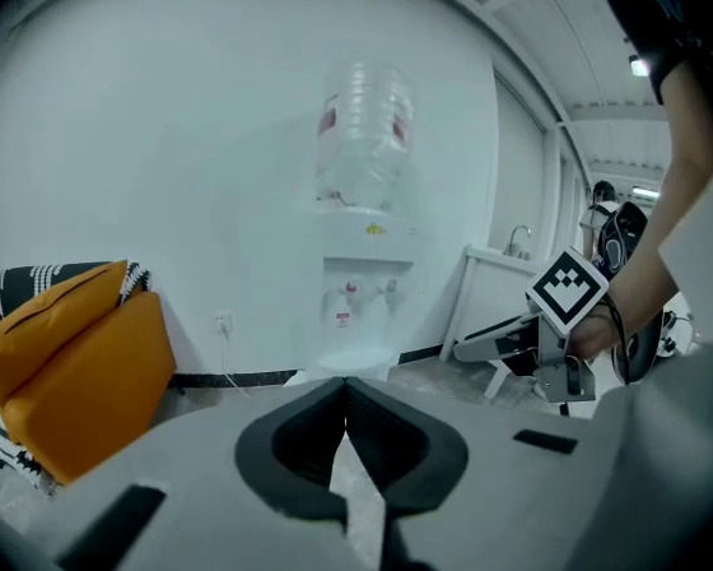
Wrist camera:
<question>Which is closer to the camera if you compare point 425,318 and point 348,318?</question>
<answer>Point 348,318.</answer>
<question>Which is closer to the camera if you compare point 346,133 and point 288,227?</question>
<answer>Point 346,133.</answer>
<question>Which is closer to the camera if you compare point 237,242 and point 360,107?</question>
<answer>Point 360,107.</answer>
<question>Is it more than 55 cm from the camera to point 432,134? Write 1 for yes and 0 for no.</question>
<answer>1</answer>
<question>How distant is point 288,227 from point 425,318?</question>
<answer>93.2 cm.</answer>
